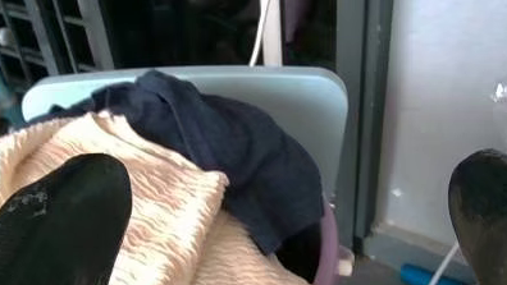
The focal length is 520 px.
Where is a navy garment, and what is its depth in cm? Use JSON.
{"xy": [222, 133], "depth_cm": 36.9}
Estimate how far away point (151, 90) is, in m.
0.395
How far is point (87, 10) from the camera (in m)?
1.162
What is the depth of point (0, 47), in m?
1.370
